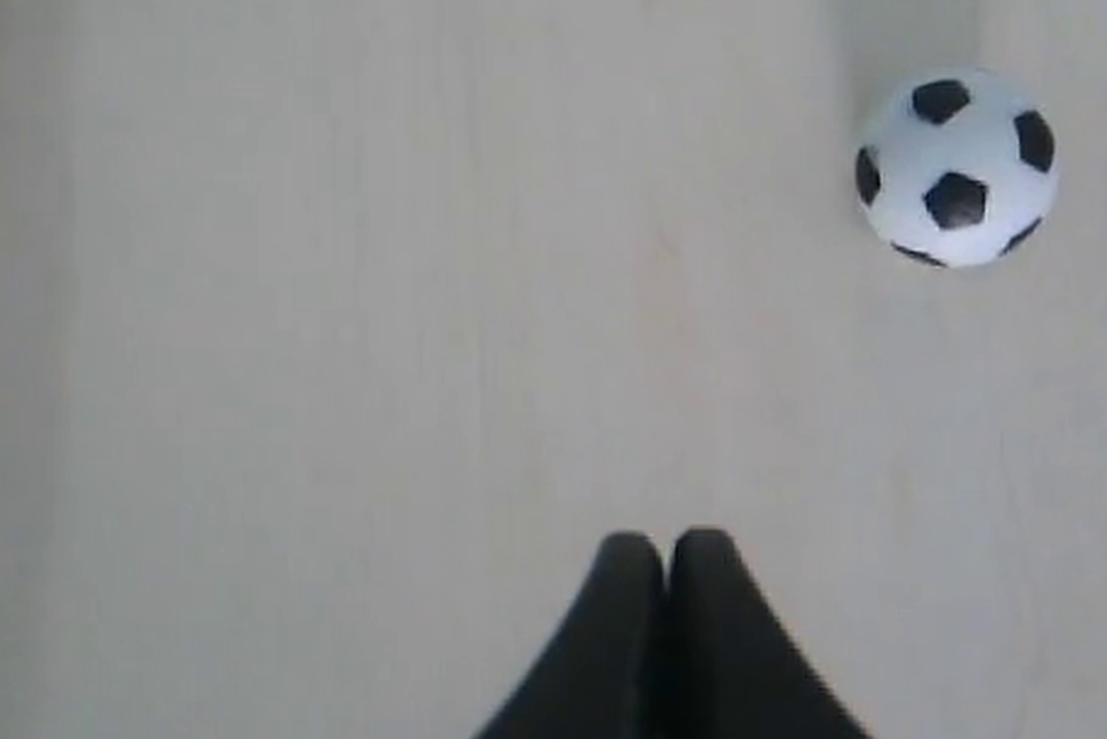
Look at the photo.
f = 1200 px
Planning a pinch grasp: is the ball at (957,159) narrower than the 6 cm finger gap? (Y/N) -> Y
